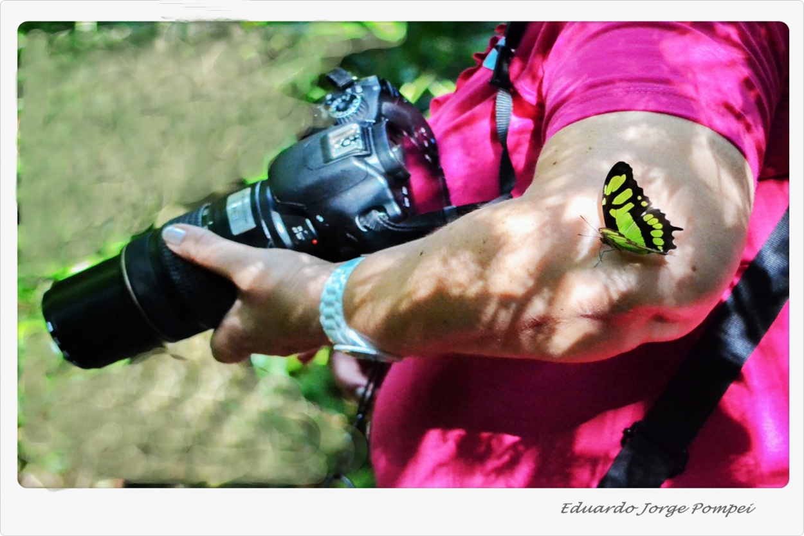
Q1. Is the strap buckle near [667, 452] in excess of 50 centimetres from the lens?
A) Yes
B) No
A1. A

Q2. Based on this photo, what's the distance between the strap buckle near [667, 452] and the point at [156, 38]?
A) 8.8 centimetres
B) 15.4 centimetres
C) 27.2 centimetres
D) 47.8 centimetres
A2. D

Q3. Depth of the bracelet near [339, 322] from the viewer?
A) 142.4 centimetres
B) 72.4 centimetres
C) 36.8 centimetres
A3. B

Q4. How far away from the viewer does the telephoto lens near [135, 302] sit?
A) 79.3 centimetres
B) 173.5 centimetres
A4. A

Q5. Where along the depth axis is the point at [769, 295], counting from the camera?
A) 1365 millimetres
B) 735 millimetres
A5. B

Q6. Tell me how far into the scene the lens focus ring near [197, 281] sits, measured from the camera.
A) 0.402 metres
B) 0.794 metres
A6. B

